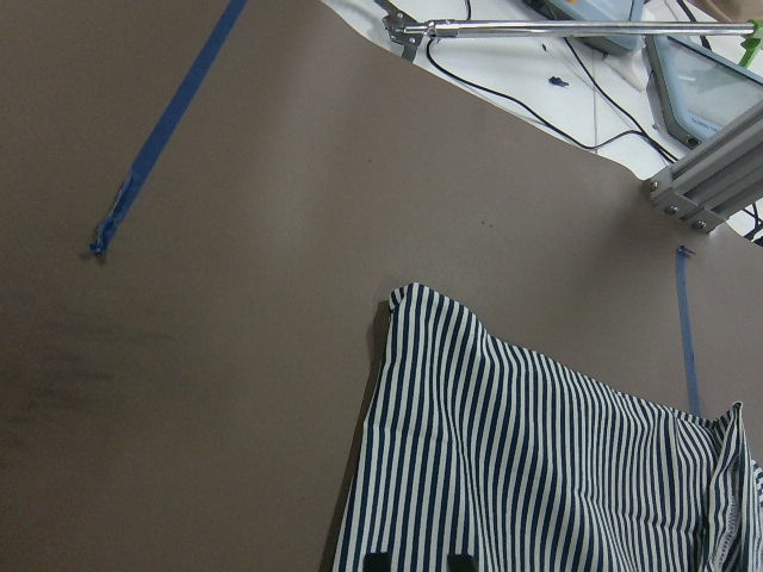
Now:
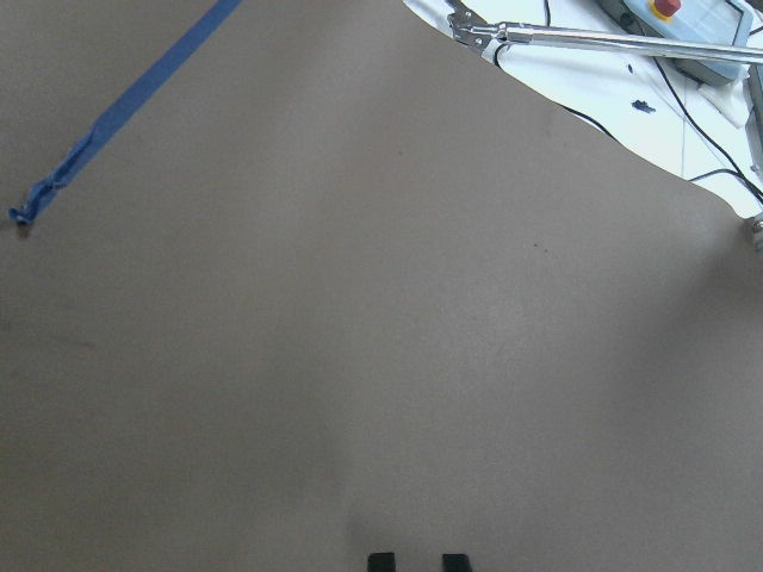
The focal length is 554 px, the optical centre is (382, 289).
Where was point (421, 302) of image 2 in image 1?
[402, 278]
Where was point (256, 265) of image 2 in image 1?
[276, 264]
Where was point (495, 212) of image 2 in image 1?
[448, 200]
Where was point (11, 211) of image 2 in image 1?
[90, 245]
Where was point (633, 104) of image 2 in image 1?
[549, 80]
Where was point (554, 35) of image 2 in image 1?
[477, 27]
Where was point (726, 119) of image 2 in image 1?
[629, 85]
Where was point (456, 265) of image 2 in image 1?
[423, 246]
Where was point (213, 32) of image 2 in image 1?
[206, 75]
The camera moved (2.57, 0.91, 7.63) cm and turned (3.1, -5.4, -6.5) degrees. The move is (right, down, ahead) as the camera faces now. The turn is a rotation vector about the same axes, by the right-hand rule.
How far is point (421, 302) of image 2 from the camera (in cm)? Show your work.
Same point in image 1: (402, 278)
Lens distortion: small
With the camera's turn undone = (402, 278) rotated by (-3.1, 5.4, 6.5) degrees = (454, 313)
Shift in x = 454 - 421 = 33 px
Pixels from centre = 454 - 382 = 72 px
Depth = (focal length · move right - pixels from centre · move ahead) / shift = (554 · 2.57 - 72 · 7.63) / 33 = (1423.78 - 549.36) / 33 = 874.42 / 33 = 26.5 cm
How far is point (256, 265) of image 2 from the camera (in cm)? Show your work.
Same point in image 1: (276, 264)
Lens distortion: small
With the camera's turn undone = (276, 264) rotated by (-3.1, 5.4, 6.5) degrees = (331, 285)
Shift in x = 331 - 256 = 75 px
Pixels from centre = 331 - 382 = -51 px
Depth = (focal length · move right - pixels from centre · move ahead) / shift = (554 · 2.57 - (-51) · 7.63) / 75 = (1423.78 - (-389.13)) / 75 = 1812.91 / 75 = 24.2 cm
